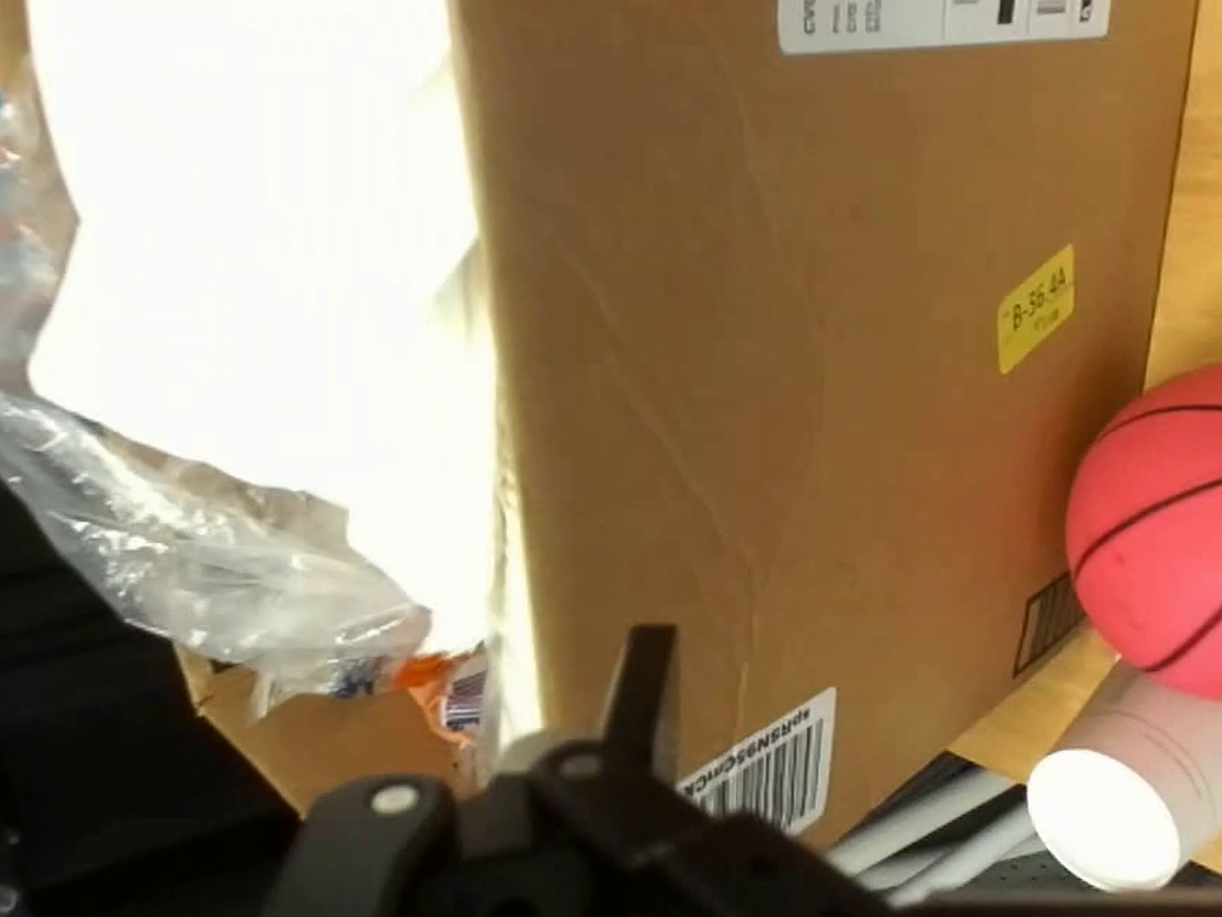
Tip to tip, the white cup @ (1150, 782) measures about 85 millimeters.
From the viewpoint of this photo, the big brown box @ (759, 356) is 257 millimeters away.
